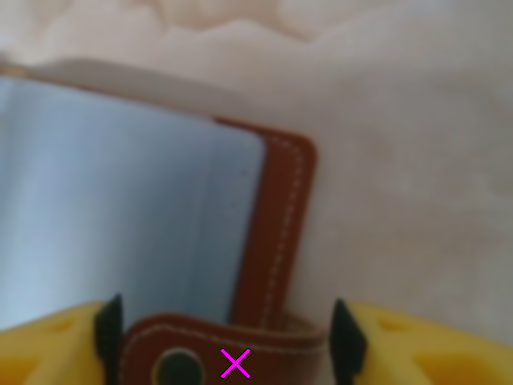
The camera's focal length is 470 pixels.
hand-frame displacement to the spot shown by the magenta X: Right: 0.1 inches, down: 0.1 inches, back: 0.3 inches.
